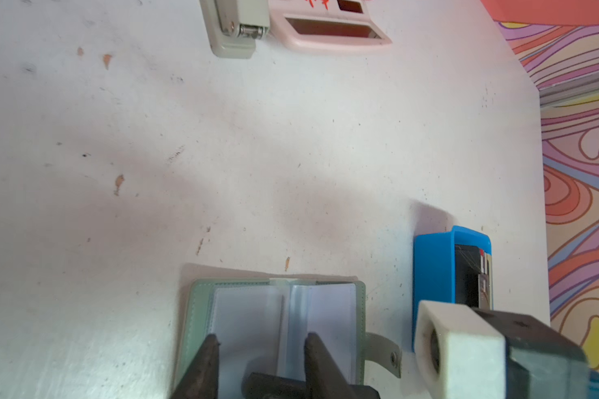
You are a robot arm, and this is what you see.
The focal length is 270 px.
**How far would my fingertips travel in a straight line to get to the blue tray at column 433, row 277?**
My estimate: 242 mm.

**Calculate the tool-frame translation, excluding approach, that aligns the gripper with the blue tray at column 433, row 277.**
Move 170 mm right and 98 mm down.

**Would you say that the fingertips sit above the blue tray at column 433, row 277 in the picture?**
No.

